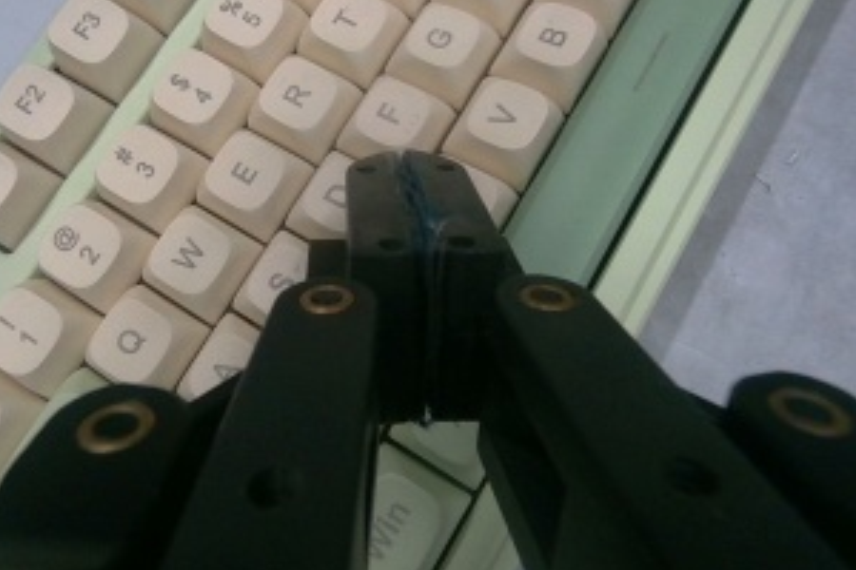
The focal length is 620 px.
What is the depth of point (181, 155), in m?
0.120
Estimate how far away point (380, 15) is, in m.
0.124
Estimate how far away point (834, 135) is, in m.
0.132
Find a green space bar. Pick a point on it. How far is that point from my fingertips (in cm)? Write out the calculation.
Where the fingertips would meet: at (396, 219), depth ~ 10.8 cm
Green space bar: at (623, 123), depth ~ 11.2 cm
Forward = object depth - fingertip depth = 11.2 - 10.8 = 0.4 cm
Right of the fingertips ~ 4.1 cm
Down from the fingertips ~ -1.8 cm
Total distance = sqrt(forward**2 + right**2 + down**2) = sqrt(0.4**2 + 4.1**2 + (-1.8)**2) = 4.5 cm
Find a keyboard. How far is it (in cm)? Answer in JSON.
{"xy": [546, 41], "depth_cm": 11.7}
